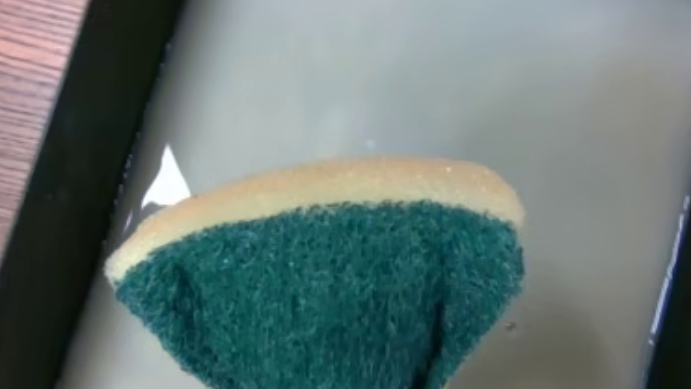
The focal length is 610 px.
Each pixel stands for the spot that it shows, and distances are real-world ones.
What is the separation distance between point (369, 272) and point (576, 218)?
0.129m

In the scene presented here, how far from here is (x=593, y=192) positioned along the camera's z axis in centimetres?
18.5

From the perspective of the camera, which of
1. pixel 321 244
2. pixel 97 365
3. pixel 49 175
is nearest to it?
pixel 321 244

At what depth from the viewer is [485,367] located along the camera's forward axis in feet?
0.585

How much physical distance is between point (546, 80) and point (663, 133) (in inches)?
1.54

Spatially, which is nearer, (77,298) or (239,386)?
(239,386)

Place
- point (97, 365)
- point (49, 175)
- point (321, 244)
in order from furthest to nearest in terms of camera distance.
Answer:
point (97, 365) > point (49, 175) > point (321, 244)

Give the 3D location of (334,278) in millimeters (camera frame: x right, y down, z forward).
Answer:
(-1, 10, 74)

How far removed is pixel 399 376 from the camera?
76 mm

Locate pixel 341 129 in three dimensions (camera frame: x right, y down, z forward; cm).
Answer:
(-0.1, -2.0, 19.3)

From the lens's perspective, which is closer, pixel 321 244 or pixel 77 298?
pixel 321 244

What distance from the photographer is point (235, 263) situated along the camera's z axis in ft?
0.248

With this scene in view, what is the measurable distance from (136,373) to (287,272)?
13.3cm

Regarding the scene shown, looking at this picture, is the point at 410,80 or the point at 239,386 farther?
the point at 410,80

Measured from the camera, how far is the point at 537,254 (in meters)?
0.183

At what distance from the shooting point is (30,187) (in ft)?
0.513

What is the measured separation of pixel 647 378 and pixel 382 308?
5.41 inches

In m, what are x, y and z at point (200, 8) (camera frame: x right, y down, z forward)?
(-0.047, -0.061, 0.203)

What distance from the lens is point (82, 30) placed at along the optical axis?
16.3cm

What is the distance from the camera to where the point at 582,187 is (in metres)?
0.185

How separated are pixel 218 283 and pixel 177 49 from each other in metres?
0.143

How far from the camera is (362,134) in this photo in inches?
7.59

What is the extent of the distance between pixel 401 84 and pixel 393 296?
0.424ft
